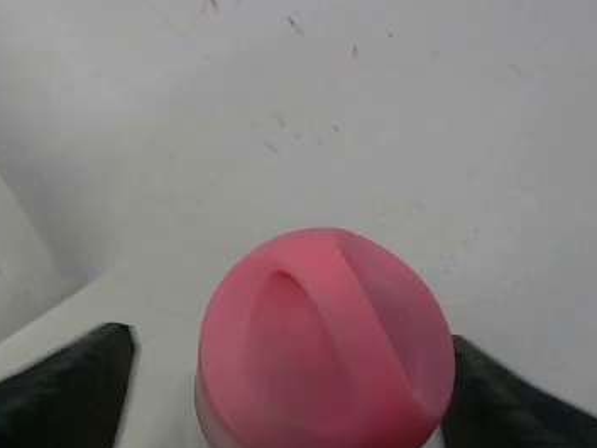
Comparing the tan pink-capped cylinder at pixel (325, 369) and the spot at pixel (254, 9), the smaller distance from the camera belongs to the tan pink-capped cylinder at pixel (325, 369).
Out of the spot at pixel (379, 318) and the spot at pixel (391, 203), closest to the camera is the spot at pixel (379, 318).
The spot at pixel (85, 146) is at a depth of 253 mm.
